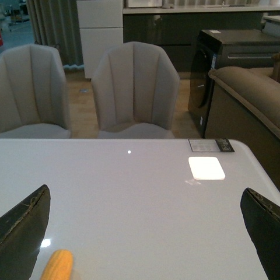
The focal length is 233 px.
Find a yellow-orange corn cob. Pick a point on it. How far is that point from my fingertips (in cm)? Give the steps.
Where the fingertips would meet: pixel (144, 194), depth ≈ 10.0 cm
Yellow-orange corn cob: pixel (56, 265), depth ≈ 38.2 cm
Ahead = object depth - fingertip depth = 38.2 - 10.0 = 28.2 cm
Right of the fingertips ≈ -12.4 cm
Down from the fingertips ≈ 18.1 cm
Total distance = √(ahead² + right² + down²) = √(28.2² + (-12.4)² + 18.1²) = 35.7 cm
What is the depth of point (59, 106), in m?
1.23
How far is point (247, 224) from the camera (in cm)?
9.6
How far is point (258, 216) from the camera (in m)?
0.09
